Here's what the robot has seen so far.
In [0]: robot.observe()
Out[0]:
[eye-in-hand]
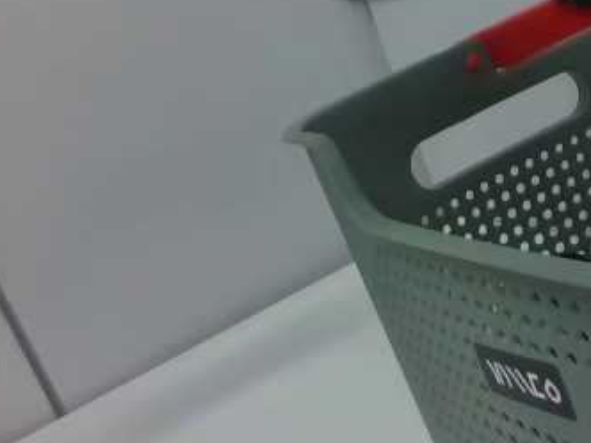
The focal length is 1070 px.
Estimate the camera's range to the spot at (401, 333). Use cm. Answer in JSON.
{"estimate_cm": 49.2}
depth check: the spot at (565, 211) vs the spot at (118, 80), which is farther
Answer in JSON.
{"estimate": "spot at (118, 80)"}
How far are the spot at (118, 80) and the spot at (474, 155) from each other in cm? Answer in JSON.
{"estimate_cm": 29.5}
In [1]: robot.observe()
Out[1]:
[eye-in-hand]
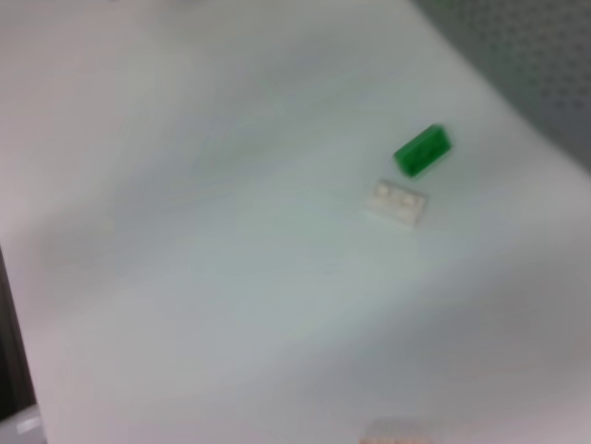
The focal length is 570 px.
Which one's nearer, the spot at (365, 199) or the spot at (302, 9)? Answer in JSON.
{"estimate": "spot at (365, 199)"}
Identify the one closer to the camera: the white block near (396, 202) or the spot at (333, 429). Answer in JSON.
{"estimate": "spot at (333, 429)"}
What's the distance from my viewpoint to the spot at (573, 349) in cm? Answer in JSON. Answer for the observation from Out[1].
{"estimate_cm": 28.0}
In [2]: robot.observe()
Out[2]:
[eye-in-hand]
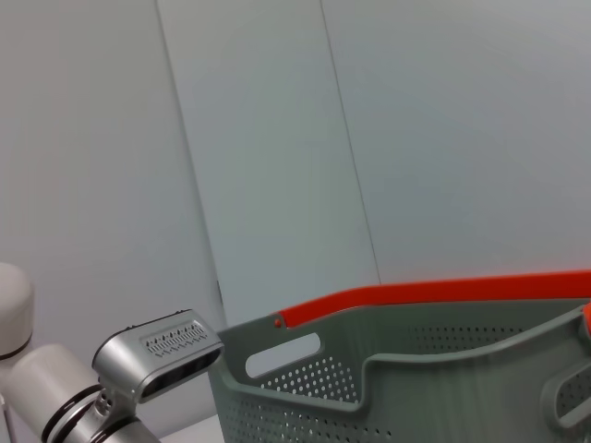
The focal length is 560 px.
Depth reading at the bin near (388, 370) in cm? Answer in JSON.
{"estimate_cm": 35.1}
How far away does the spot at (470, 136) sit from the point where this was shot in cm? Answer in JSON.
{"estimate_cm": 59.8}
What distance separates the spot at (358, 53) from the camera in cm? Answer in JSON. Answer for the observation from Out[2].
{"estimate_cm": 69.9}
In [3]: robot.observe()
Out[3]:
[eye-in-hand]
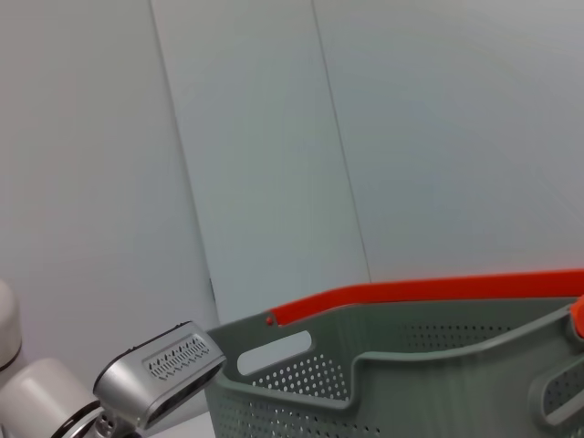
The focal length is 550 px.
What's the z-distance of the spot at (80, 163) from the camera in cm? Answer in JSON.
{"estimate_cm": 91.1}
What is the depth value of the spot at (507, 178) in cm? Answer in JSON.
{"estimate_cm": 56.4}
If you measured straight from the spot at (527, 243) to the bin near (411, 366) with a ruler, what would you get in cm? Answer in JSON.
{"estimate_cm": 28.6}
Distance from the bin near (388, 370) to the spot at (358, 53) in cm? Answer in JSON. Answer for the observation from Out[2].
{"estimate_cm": 46.3}
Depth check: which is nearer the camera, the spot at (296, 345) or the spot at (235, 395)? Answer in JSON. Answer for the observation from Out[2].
{"estimate": "spot at (235, 395)"}
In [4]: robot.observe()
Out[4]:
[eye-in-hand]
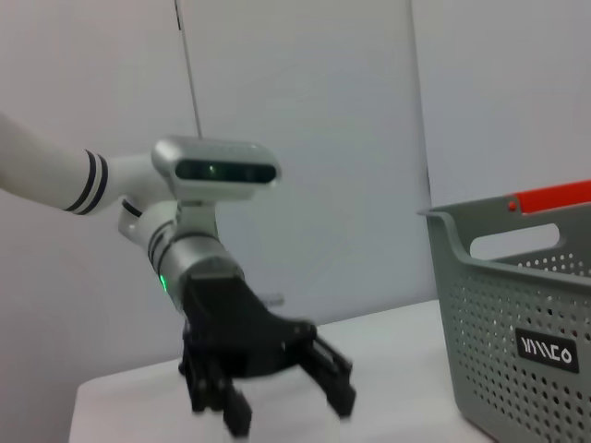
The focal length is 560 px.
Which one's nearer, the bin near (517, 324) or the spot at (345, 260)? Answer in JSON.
{"estimate": "bin near (517, 324)"}
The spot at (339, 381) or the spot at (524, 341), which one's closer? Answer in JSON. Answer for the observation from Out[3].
{"estimate": "spot at (524, 341)"}
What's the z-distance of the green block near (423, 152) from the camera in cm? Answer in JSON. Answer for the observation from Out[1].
{"estimate_cm": 33.7}
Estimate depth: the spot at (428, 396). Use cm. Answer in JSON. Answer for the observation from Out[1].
{"estimate_cm": 28.1}
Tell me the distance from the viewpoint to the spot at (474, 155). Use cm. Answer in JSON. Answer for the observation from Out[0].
{"estimate_cm": 89.4}
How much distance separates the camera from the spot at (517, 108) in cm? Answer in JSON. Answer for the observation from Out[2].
{"estimate_cm": 55.2}
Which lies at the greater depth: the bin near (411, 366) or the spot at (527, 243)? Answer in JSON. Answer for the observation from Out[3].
{"estimate": "spot at (527, 243)"}
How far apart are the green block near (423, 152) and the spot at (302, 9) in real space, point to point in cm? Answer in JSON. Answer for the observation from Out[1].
{"estimate_cm": 16.1}
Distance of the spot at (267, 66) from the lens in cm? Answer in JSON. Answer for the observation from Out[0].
{"estimate_cm": 91.0}
